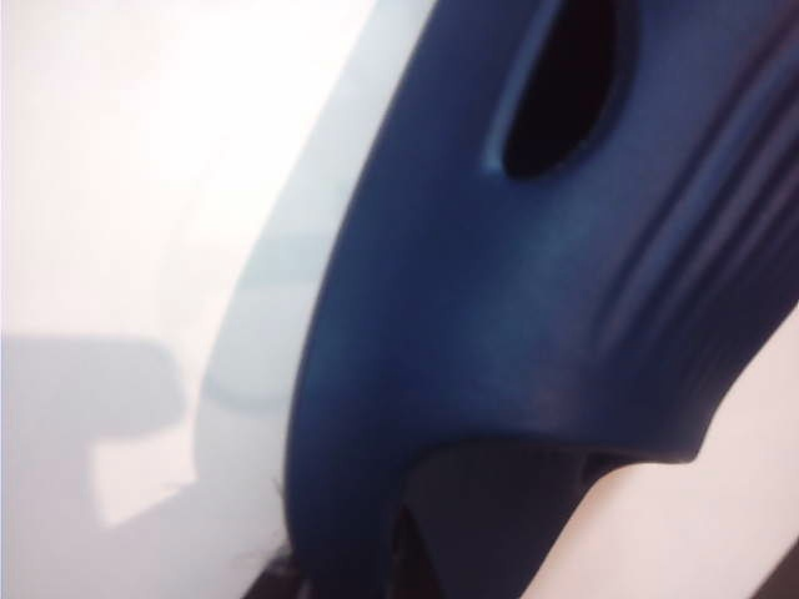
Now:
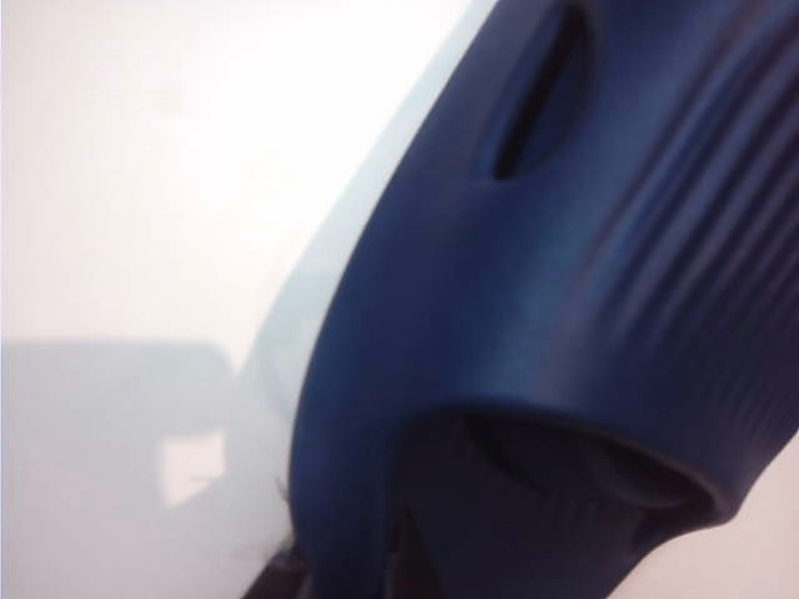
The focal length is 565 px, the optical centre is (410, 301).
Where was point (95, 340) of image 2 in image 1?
out of view
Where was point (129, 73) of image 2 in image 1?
out of view
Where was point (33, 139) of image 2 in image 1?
out of view
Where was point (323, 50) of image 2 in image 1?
out of view
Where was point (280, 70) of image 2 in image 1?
out of view
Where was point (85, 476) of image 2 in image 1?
out of view
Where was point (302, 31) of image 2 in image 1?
out of view
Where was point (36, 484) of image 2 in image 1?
out of view
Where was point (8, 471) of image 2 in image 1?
out of view
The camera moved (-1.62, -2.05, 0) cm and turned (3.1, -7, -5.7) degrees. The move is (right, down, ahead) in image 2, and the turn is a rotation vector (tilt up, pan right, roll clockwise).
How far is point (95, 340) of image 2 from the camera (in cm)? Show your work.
Match in image 1: out of view, so can't triangulate
Depth by eye ~ 17.0 cm
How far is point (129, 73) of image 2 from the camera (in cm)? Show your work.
Match in image 1: out of view, so can't triangulate
Depth by eye ~ 17.7 cm
